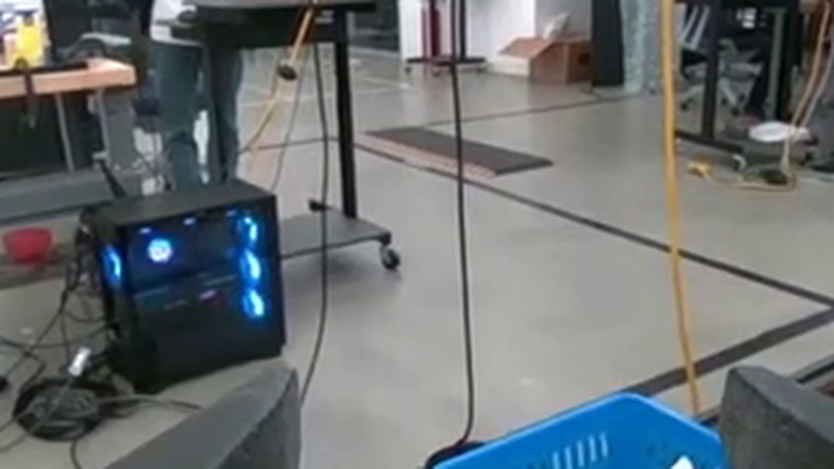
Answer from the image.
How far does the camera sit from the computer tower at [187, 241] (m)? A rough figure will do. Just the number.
2.18
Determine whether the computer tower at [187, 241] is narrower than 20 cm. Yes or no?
No.
